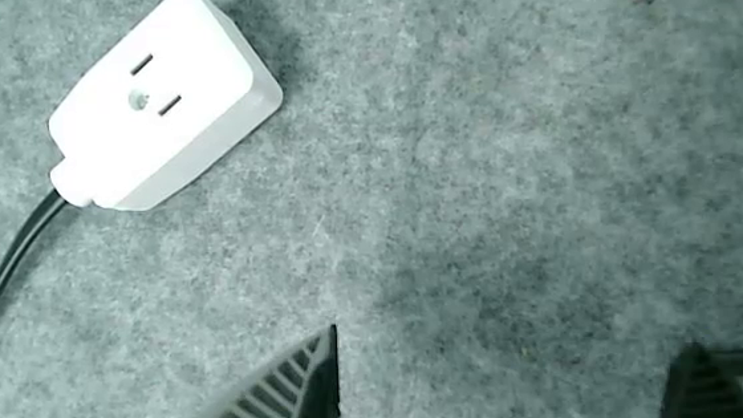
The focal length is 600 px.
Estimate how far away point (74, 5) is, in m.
0.13
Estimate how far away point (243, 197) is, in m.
0.12
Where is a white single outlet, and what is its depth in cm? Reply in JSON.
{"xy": [167, 100], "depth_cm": 10.9}
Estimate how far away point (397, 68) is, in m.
0.12
